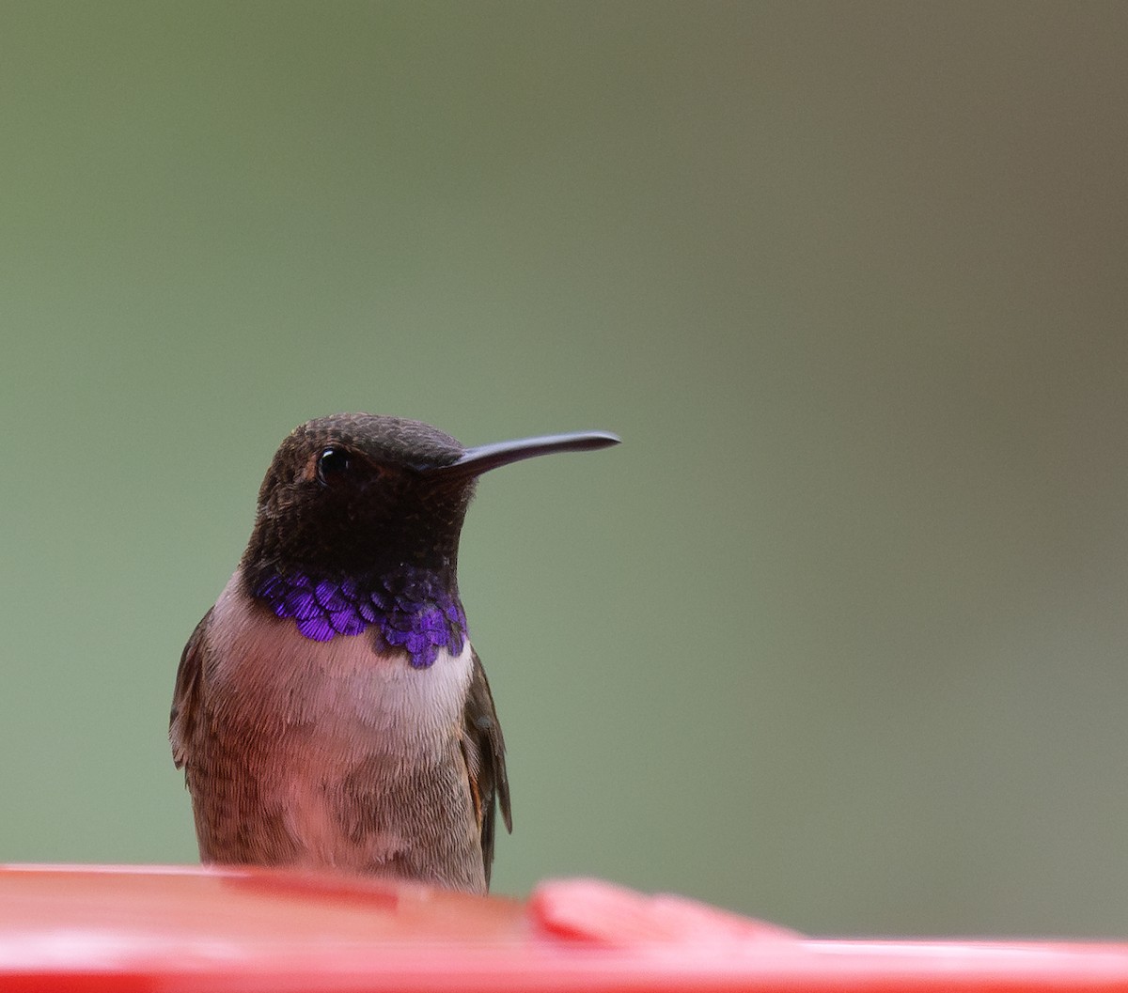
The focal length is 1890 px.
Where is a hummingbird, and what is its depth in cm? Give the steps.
Location: (352, 664)
Edge pixels: (321, 867), (385, 417)
Size in pixels = √((385 - 321)² + (867 - 417)²) = 455 px
True size ≈ 4.3 cm
Distance = focal length × true size / size in pixels = 1890 × 4.3 / 455 = 17.9 cm
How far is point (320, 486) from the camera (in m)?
0.180
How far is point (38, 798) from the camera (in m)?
0.260
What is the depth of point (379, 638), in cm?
17.9
